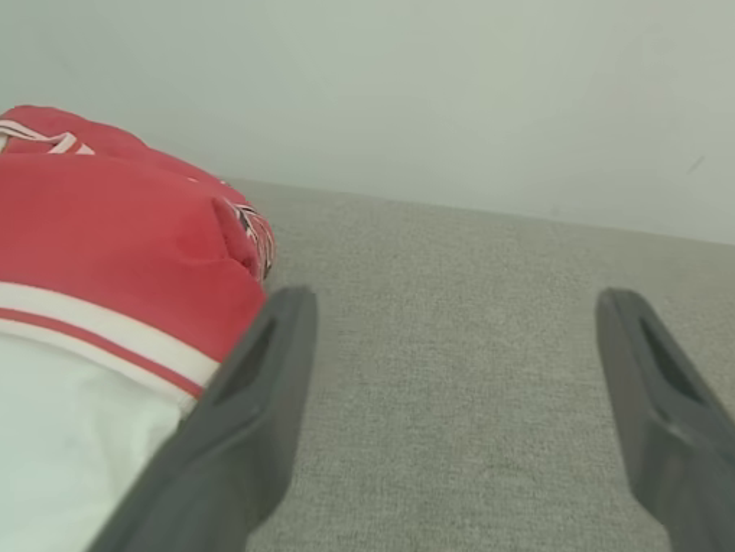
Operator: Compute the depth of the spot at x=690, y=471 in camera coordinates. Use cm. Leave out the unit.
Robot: 7.3
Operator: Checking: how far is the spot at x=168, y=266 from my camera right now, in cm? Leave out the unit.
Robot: 24.8
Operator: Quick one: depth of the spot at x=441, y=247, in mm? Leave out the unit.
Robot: 423
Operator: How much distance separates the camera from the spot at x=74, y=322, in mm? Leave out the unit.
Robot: 240
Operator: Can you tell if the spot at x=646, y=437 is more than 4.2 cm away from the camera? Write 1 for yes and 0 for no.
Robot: 1
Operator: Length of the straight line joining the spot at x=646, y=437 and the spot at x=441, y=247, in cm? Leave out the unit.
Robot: 34.4
